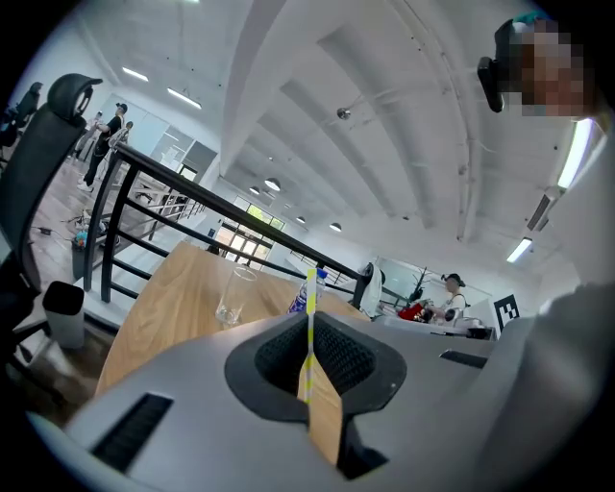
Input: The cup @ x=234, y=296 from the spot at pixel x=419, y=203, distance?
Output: 5.6 m.
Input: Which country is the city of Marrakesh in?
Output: Morocco
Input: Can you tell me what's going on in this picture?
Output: A fisheye view from a gripper shows a wooden table with a clear glass and a bottle beside a dark railing, in a large white room with people in the background.
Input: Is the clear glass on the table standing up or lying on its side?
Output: The glass is standing upright.
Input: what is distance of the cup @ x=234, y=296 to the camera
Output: 0.4 m.
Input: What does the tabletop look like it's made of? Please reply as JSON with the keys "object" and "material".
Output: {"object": "tabletop", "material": "wood"}
